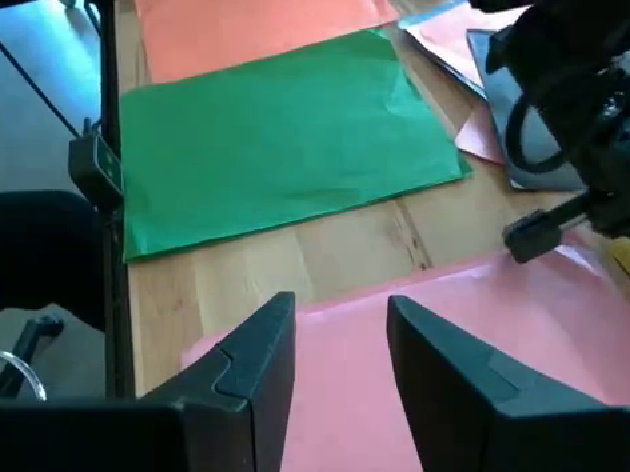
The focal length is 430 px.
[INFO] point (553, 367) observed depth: 287 mm
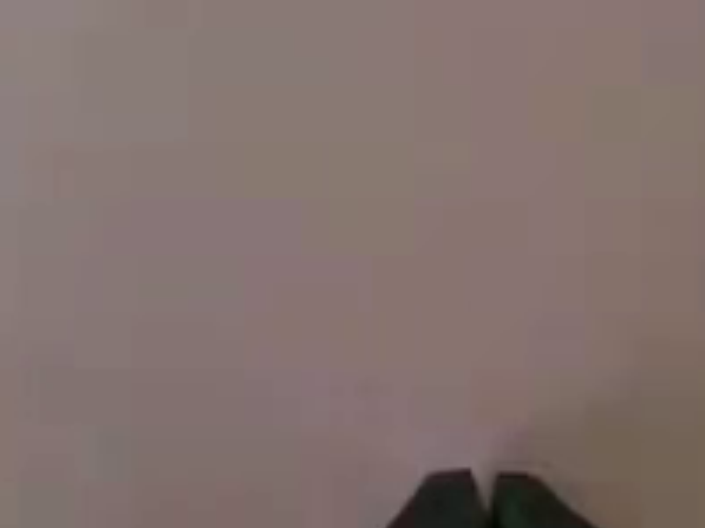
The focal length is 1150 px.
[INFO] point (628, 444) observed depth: 104 mm
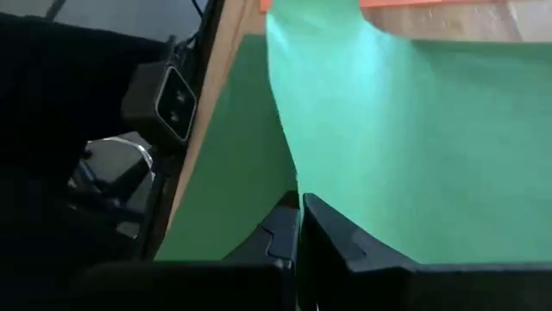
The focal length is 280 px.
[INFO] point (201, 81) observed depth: 254 mm
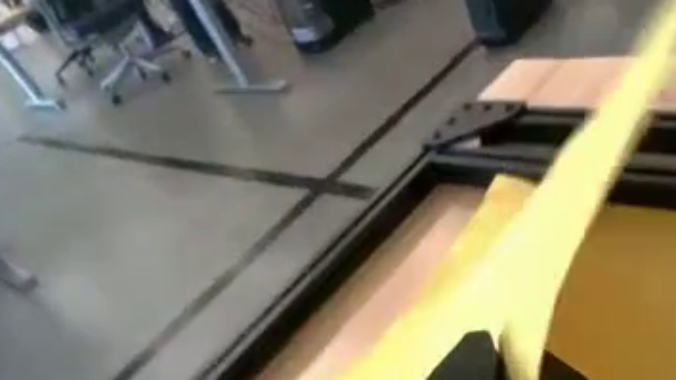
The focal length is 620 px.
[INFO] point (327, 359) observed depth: 362 mm
